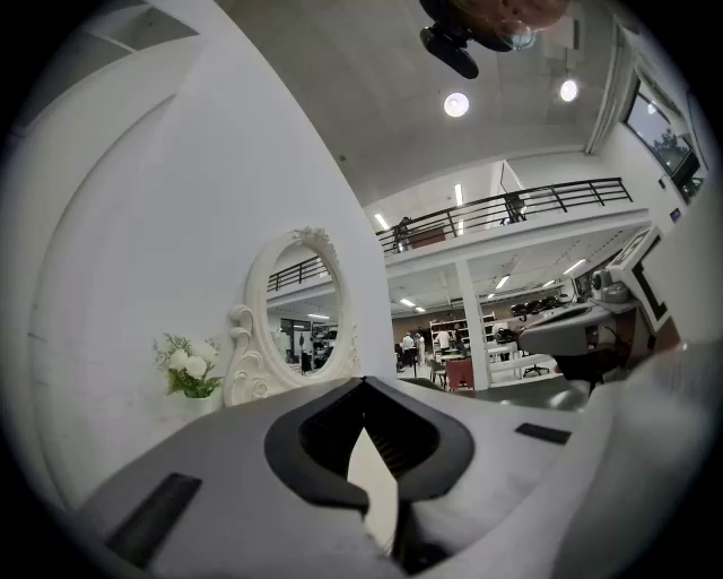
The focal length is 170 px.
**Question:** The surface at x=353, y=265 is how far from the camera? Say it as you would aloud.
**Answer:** one hundred eleven centimetres

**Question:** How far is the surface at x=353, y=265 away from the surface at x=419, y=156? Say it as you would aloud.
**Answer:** four hundred fifty-five centimetres

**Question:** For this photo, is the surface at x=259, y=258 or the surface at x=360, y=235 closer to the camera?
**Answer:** the surface at x=259, y=258

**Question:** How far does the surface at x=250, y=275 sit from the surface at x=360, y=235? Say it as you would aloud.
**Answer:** one hundred two centimetres

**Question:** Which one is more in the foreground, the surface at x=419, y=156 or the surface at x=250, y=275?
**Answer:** the surface at x=250, y=275

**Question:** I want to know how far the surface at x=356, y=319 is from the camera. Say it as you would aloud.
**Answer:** ninety-eight centimetres

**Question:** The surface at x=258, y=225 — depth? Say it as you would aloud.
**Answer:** fifty-five centimetres

